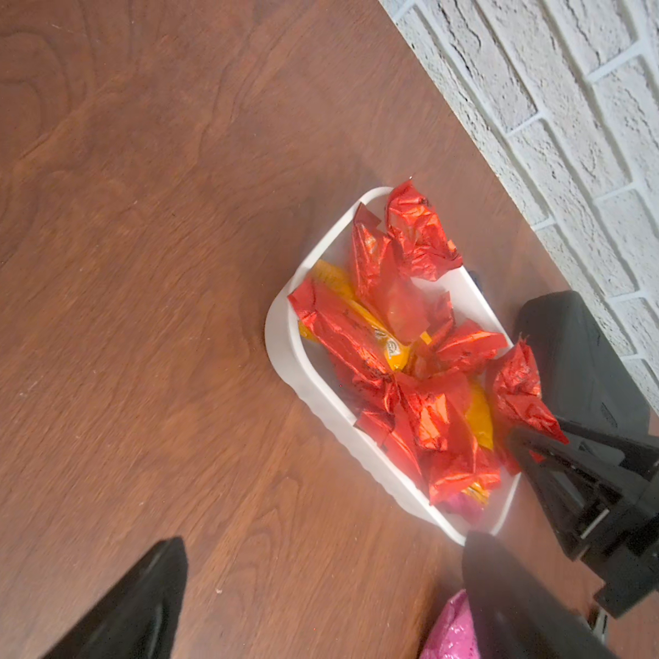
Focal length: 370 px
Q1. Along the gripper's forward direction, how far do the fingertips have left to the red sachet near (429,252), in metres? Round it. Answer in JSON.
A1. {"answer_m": 0.20}

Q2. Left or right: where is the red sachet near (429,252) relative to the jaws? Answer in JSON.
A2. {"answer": "right"}

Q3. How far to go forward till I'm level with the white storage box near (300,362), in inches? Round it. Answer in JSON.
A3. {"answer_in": 5}

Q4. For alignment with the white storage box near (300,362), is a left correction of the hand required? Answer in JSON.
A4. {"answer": true}

